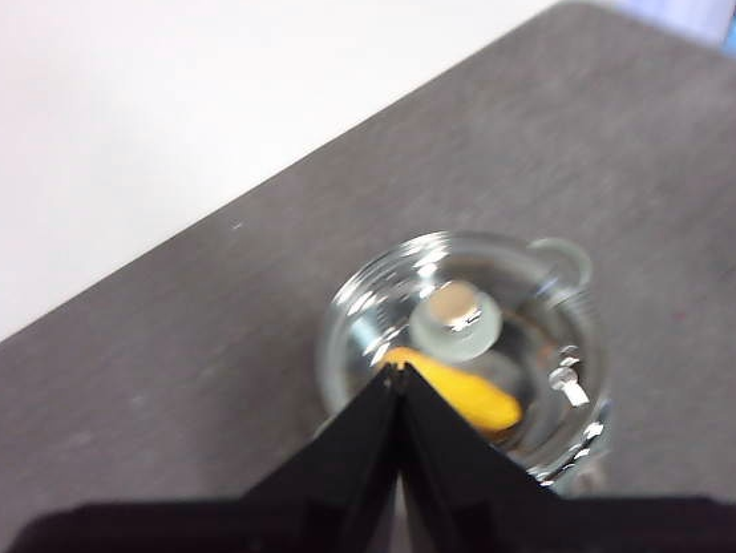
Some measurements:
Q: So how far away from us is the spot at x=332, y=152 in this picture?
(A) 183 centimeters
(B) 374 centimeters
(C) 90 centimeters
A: (C) 90 centimeters
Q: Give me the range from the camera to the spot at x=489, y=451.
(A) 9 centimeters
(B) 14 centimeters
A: (A) 9 centimeters
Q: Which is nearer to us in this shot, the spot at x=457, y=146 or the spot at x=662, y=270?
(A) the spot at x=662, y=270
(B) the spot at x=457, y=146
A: (A) the spot at x=662, y=270
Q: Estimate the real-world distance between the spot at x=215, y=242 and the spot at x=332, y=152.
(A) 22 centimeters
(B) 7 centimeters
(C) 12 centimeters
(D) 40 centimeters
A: (A) 22 centimeters
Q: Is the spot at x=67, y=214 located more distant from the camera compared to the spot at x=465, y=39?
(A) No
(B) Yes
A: (A) No
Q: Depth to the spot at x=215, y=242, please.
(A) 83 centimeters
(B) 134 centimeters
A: (A) 83 centimeters
